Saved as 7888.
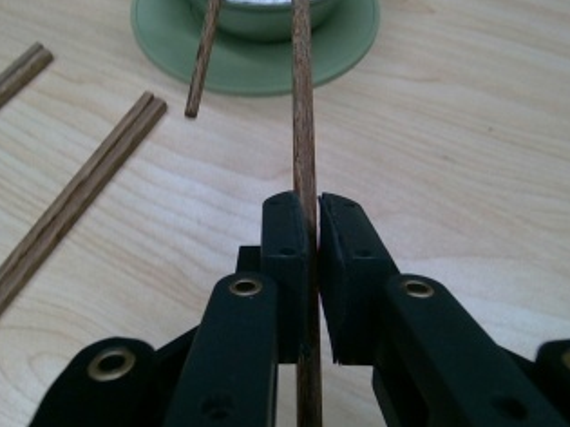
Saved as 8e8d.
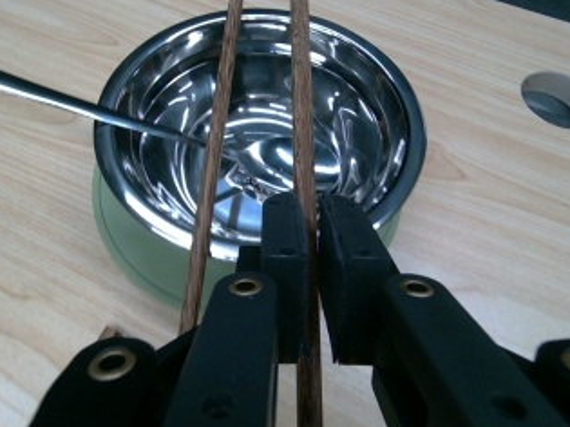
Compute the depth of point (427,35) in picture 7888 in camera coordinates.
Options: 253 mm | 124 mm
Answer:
253 mm
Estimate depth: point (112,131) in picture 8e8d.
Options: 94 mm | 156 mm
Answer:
156 mm
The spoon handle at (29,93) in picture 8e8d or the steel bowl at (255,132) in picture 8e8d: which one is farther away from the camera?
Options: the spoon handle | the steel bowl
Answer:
the steel bowl
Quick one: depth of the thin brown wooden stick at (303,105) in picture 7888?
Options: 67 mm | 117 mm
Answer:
117 mm
